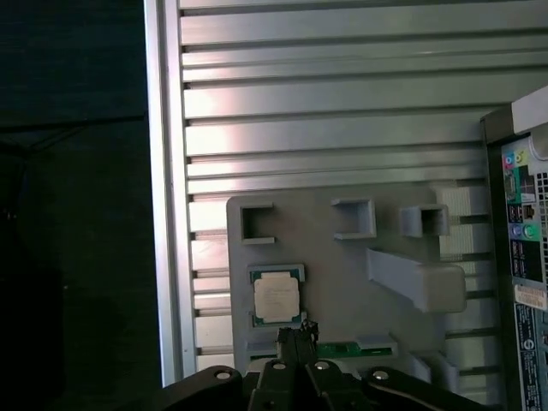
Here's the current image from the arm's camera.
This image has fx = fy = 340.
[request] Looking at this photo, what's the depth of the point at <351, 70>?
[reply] 36.1 centimeters.
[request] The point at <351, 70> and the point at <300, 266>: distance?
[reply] 21.4 centimeters.
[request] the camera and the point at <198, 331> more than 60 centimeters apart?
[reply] No.
